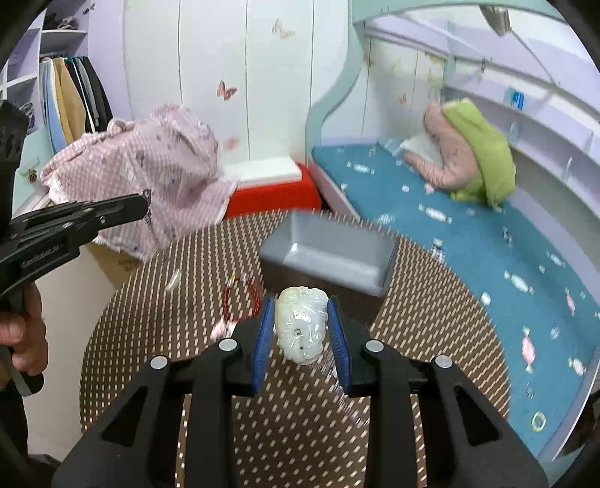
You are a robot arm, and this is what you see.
- The spot at column 400, row 129 vs the spot at column 492, row 221: how much deeper into the scene is the first? Use metres.
- approximately 0.604 meters
- What is the distance between the camera and the spot at column 241, row 228? Use metres.
- approximately 0.389 meters
- Say which is more distant from the camera: the spot at column 409, row 188 or the spot at column 347, row 267.
- the spot at column 409, row 188
- Give the depth of the spot at column 222, row 226 relative to the camera. Use metres.
- approximately 0.393 meters
- Could you estimate how far the spot at column 390, row 109 is from the camera? Use metres.
- approximately 1.381 meters
